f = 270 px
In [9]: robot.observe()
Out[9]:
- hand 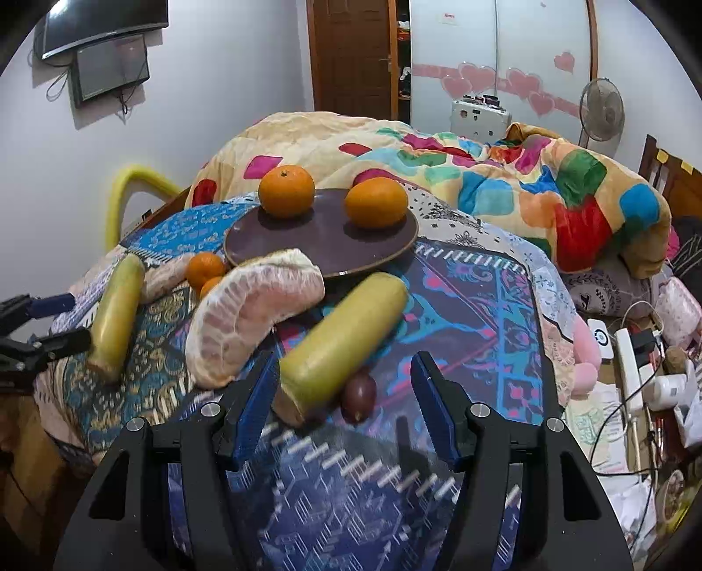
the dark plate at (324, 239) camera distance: 27.4 cm
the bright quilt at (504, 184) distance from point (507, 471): 59.0 cm
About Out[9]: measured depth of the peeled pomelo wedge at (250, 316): 16.7 cm
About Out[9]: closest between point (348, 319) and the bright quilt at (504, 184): point (348, 319)
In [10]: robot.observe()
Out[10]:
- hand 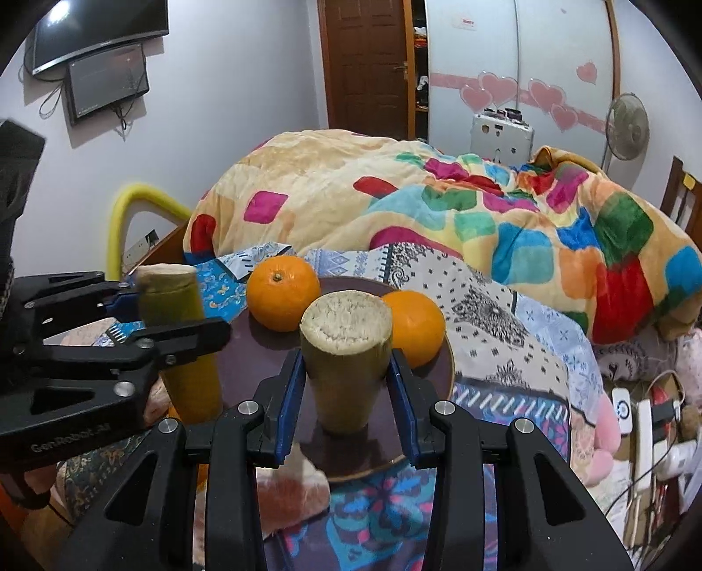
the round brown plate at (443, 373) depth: 18.4 cm
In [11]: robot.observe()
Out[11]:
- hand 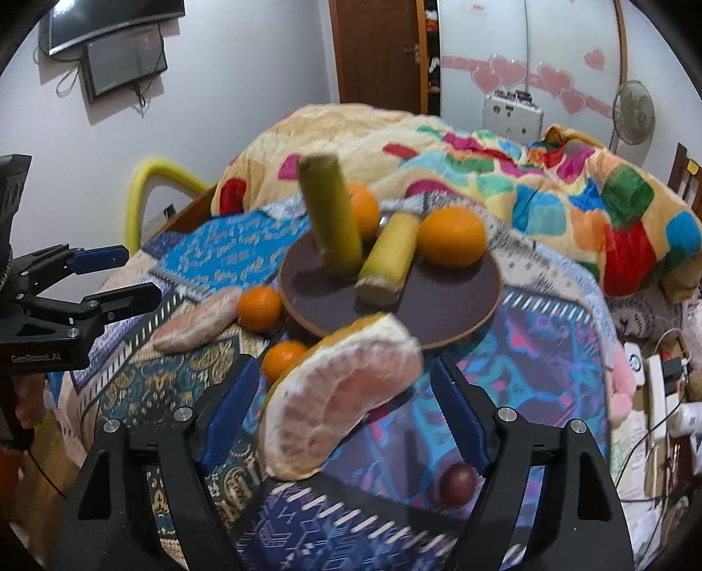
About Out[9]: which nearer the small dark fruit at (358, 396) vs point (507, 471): point (507, 471)
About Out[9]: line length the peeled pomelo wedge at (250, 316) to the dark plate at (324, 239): 13.3 cm
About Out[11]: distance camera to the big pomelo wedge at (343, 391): 13.9 cm
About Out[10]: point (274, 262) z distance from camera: 23.0 cm
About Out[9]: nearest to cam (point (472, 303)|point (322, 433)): point (322, 433)
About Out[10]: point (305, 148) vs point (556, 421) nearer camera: point (556, 421)
